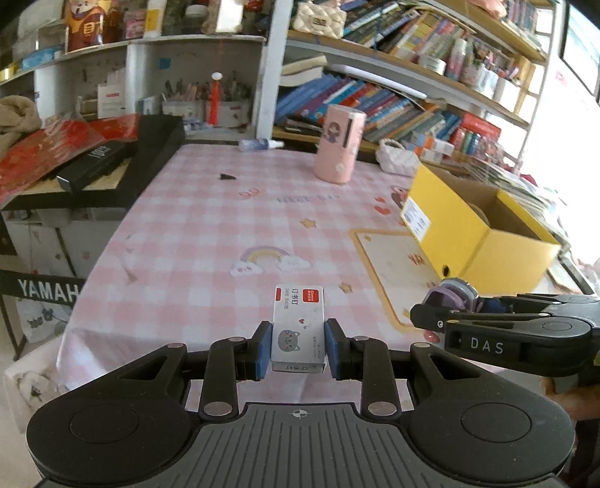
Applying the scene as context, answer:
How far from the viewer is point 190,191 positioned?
0.459 metres

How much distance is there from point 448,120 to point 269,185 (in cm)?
70.1

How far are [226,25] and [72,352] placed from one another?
2.170 feet

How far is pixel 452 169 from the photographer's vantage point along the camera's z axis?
0.821 meters

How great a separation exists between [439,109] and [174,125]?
0.810 m

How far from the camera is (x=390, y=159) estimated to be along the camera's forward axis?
687 millimetres

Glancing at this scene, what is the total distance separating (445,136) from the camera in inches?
31.64

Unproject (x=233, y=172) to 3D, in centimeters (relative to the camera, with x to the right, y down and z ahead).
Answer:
(-13.9, -18.0, 54.7)

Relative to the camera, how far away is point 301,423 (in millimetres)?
56

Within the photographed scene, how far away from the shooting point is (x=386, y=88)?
0.697 m

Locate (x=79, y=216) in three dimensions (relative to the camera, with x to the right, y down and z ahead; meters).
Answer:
(-0.812, -0.158, 0.783)

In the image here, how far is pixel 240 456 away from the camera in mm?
45

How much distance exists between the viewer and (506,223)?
0.479 metres

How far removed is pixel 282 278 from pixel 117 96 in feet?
2.542

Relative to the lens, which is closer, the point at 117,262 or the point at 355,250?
the point at 117,262

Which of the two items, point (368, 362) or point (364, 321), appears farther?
point (364, 321)

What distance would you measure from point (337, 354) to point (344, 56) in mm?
845

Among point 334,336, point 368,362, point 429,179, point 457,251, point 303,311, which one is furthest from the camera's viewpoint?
point 429,179

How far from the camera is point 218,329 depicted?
26.4cm

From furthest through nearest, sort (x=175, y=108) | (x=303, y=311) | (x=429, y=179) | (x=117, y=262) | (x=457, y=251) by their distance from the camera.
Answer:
(x=175, y=108) > (x=429, y=179) > (x=457, y=251) > (x=117, y=262) > (x=303, y=311)

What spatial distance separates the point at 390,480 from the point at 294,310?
11.0cm

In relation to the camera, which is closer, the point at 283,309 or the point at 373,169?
the point at 283,309

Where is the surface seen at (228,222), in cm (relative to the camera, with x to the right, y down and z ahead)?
(-10.8, -5.6, 40.6)
